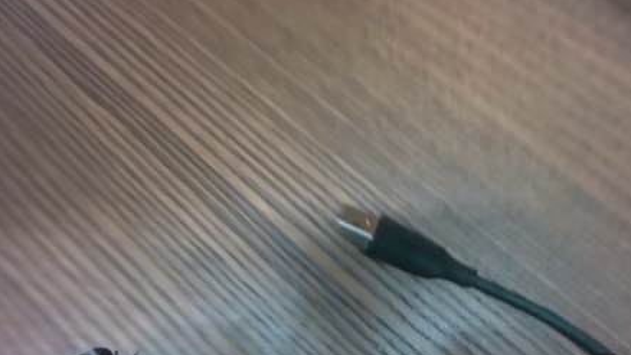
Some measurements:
- Farther one, point x=7, y=90 or point x=154, y=279? Reply in plain English.
- That's point x=7, y=90.
- Tell me the distance between point x=7, y=90 and point x=29, y=198. Reply in plain English.
- 45 millimetres or so.
- what is distance between point x=84, y=227 and point x=154, y=279
Reply in plain English.
- It's about 32 millimetres.
- What's the camera's distance to point x=29, y=198? Reply in plain English.
- 173 millimetres, roughly.
- Camera-to-point x=444, y=163 range? Reply in plain English.
- 170 millimetres.
- Say how far point x=444, y=163 is from point x=271, y=247. Reply in plain English.
- ~70 millimetres
- What distance separates point x=84, y=227 from the camera? Reply in plain English.
- 169 millimetres.
